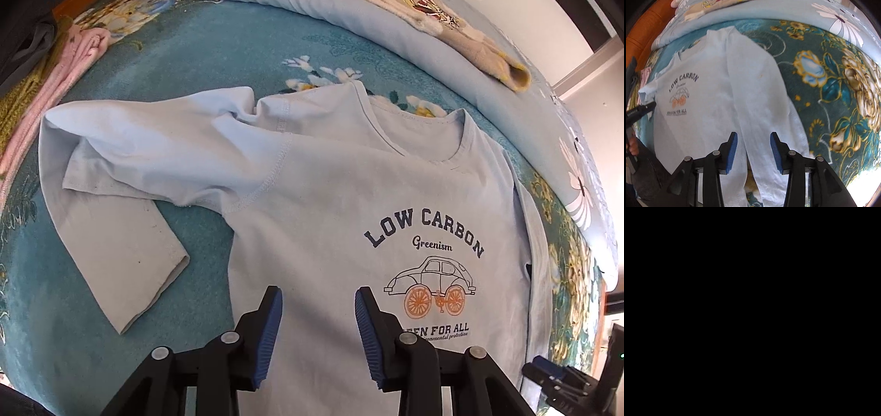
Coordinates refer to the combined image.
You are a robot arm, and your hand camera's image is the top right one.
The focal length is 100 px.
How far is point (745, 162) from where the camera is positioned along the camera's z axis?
0.142 metres

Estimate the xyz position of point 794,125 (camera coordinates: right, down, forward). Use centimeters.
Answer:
(6.4, 2.6, 14.1)

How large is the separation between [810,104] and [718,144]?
0.568 feet

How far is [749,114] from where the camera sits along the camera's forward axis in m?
0.153

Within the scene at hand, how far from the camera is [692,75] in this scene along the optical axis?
0.200 meters

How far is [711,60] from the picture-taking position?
0.634ft

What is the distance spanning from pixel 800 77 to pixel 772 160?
0.147 meters

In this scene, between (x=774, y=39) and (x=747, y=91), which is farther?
(x=774, y=39)

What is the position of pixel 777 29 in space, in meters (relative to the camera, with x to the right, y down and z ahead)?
(0.064, -0.207, 0.184)

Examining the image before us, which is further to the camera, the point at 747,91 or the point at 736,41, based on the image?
the point at 736,41

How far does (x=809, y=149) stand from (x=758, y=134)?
8.9cm

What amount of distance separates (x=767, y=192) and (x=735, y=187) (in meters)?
0.060

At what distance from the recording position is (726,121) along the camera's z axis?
0.533 feet

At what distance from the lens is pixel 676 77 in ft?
0.716

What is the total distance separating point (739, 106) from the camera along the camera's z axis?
0.158 m

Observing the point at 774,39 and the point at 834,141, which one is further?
the point at 774,39

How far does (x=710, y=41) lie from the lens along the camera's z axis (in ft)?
0.672

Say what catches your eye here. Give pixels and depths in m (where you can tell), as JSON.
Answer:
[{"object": "wooden headboard", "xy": [645, 35]}, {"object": "teal floral bed cover", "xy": [833, 76], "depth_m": 0.140}]
